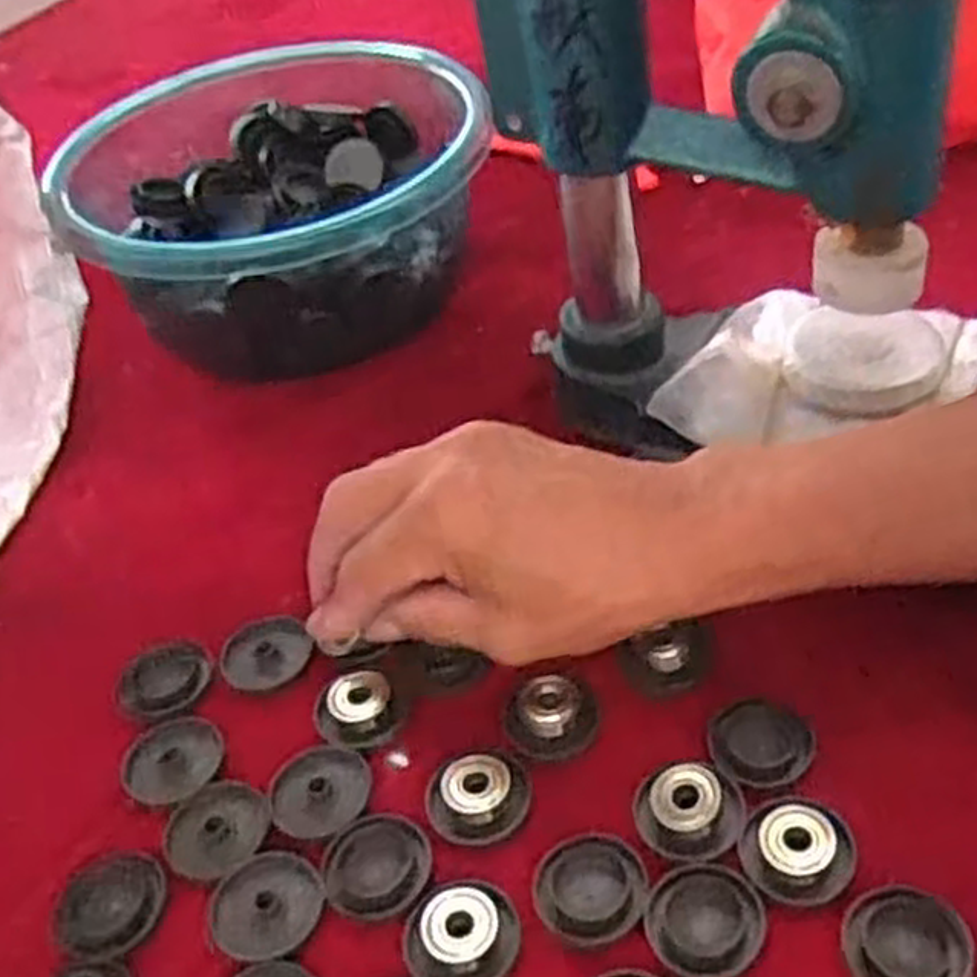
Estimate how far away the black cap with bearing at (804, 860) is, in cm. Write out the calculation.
Endpoints: (737, 853), (857, 853)
Actual size ≈ 3.5 cm
Apparent size = 857 − 737 = 120 px
Focal length ≈ 1130 px
Distance from the camera = focal length × actual size ÷ apparent size = 1130 × 3.5 ÷ 120 = 33.0 cm
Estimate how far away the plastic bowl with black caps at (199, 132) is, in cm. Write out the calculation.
Endpoints: (41, 203), (469, 203)
Actual size ≈ 21.6 cm
Apparent size = 469 − 41 = 428 px
Distance from the camera = focal length × actual size ÷ apparent size = 1130 × 21.6 ÷ 428 = 57.0 cm
